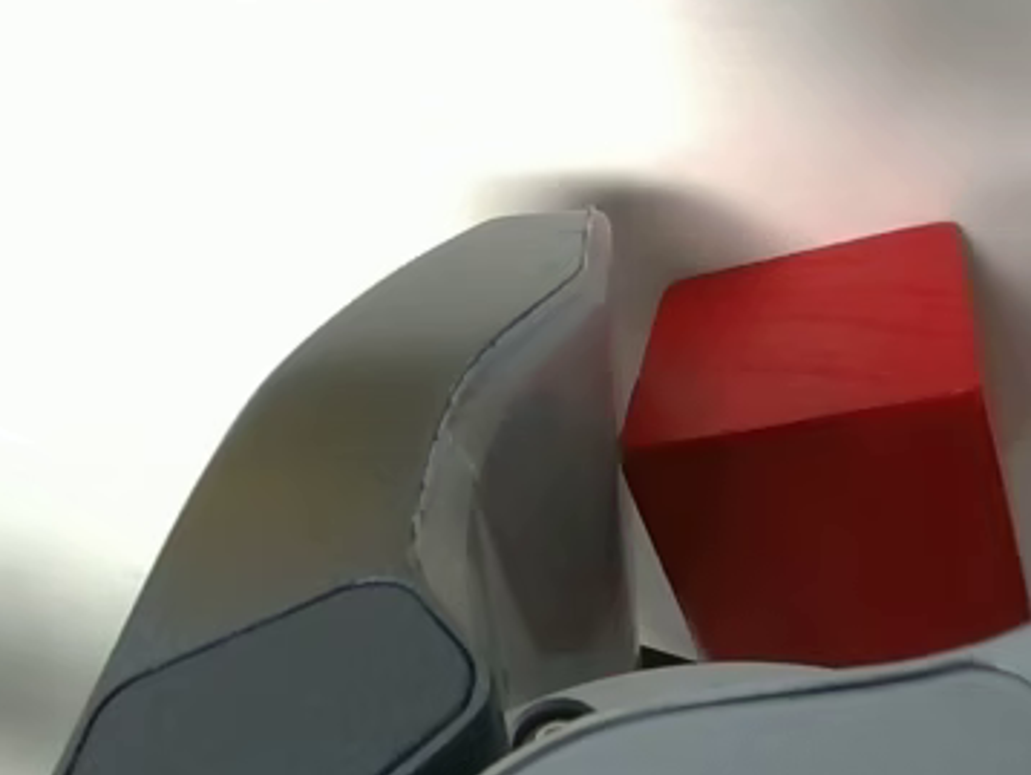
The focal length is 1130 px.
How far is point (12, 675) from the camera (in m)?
0.24
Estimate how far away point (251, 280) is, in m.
0.17
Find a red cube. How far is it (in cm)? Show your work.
Location: (836, 456)
Edges: (631, 492), (991, 428)
Apparent span = √((991 - 631)² + (492 - 428)²) = 366 px
Actual span ≈ 3.9 cm
Distance = focal length · actual span / apparent span = 1130 · 3.9 / 366 = 12.0 cm
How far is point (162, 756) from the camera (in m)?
0.07
